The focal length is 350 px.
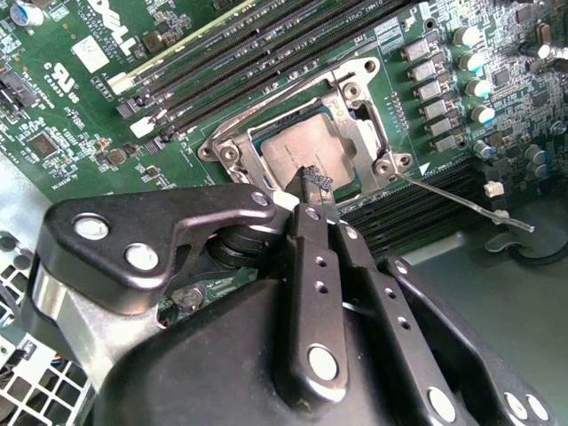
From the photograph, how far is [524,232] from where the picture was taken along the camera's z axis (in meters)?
0.202

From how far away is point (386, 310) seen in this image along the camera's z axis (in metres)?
0.085

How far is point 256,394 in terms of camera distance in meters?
0.060

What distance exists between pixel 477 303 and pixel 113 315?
0.602ft

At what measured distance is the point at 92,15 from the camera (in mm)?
155

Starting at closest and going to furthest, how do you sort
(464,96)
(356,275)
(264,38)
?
(356,275) < (264,38) < (464,96)

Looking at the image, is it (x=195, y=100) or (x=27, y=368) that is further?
(x=27, y=368)

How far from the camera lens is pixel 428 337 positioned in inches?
3.99

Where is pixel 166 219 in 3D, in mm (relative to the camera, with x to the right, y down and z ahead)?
(-28, 2, 83)

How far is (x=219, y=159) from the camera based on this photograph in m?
0.187

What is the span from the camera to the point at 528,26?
165 mm

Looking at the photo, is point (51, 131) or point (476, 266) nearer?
point (51, 131)

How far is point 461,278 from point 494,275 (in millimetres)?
17

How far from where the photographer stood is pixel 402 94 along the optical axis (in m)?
0.178

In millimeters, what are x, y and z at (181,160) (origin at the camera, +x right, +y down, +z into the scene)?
(-56, -28, 192)

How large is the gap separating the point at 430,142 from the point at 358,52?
0.063 metres

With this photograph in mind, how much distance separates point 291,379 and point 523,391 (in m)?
0.063

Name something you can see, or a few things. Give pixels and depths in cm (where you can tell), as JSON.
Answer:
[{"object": "dull grey square cpu", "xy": [298, 151], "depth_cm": 18.3}, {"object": "thin silver cpu cover", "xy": [371, 134], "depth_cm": 17.5}, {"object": "thin wire lever", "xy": [461, 200]}]
